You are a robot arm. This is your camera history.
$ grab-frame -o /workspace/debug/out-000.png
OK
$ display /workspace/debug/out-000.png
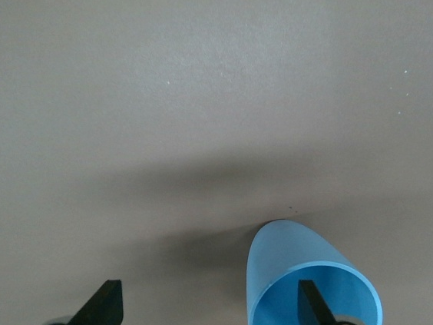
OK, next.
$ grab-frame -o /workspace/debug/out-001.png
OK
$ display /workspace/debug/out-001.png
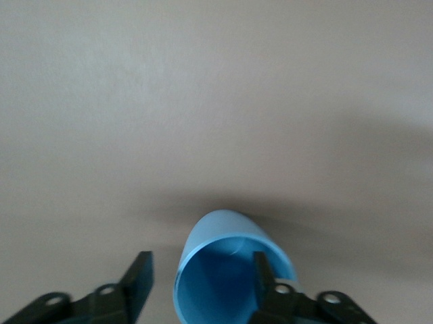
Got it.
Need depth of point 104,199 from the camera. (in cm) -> 25.2 cm
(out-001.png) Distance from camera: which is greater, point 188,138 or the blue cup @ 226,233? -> point 188,138
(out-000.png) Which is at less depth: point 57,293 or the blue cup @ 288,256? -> the blue cup @ 288,256
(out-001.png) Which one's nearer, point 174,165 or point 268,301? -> point 268,301
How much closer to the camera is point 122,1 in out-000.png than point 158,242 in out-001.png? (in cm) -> 3.7 cm
